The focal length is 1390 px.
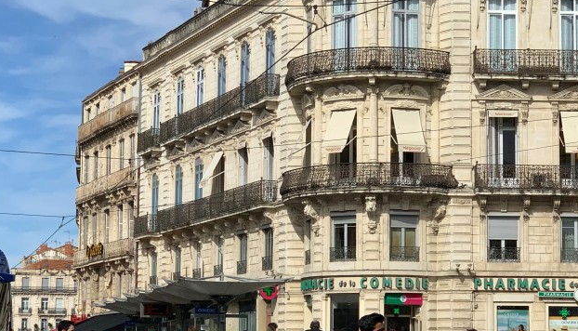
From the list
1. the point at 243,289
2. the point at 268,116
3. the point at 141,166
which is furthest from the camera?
the point at 141,166

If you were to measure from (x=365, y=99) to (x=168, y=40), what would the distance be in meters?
17.4

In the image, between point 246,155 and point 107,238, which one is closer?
point 246,155

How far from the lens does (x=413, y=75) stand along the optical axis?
43435 millimetres

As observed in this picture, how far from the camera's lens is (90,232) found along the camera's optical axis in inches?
2898

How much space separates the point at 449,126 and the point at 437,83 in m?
1.46

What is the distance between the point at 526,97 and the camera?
43.8 m

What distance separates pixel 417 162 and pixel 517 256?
14.1ft

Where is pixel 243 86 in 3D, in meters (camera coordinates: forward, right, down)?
(50.83, -1.68, -2.90)

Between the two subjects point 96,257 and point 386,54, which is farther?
point 96,257

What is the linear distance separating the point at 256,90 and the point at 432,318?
35.8 ft

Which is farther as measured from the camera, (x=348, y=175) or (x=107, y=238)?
(x=107, y=238)

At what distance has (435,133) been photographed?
44.2 m

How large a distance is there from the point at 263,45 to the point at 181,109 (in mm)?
9121

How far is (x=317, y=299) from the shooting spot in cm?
4404

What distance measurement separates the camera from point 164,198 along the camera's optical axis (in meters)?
58.7

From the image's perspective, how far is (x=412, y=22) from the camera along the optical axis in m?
44.5

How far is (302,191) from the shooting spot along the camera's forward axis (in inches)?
1741

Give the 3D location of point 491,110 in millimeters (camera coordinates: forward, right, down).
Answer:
(43966, 6407, -1753)

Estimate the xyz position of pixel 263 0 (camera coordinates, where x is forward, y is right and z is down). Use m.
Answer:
(49.37, -0.91, -5.86)

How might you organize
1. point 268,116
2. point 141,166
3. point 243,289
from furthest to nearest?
point 141,166 > point 268,116 > point 243,289

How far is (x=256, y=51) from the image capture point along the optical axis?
49.9 metres

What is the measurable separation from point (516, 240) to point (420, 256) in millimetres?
3076
